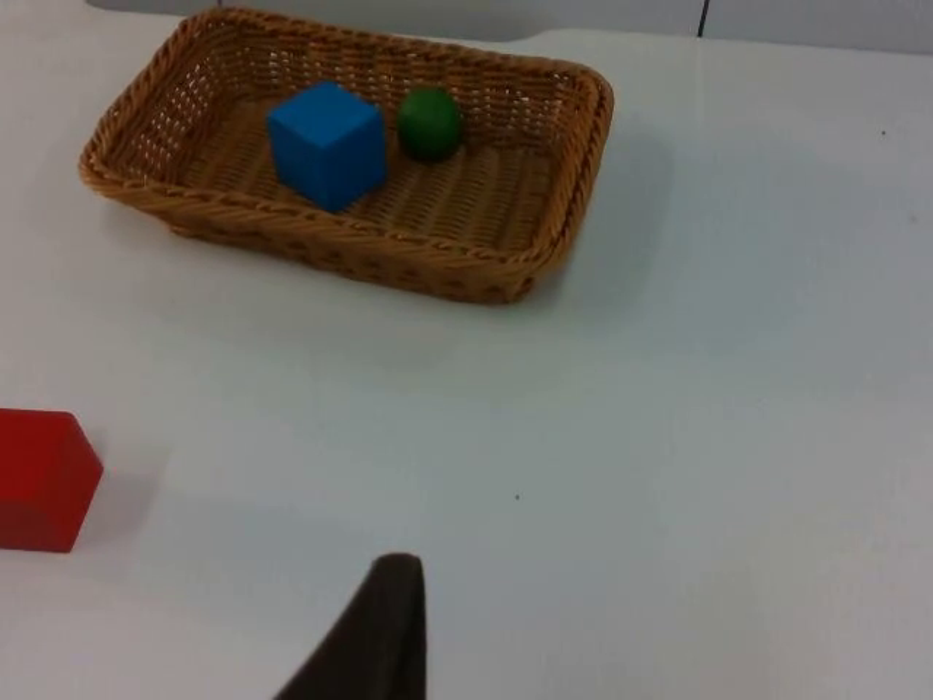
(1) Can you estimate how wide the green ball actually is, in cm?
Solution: 4 centimeters.
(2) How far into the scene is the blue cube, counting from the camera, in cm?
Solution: 52 centimeters.
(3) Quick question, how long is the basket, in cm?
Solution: 30 centimeters.
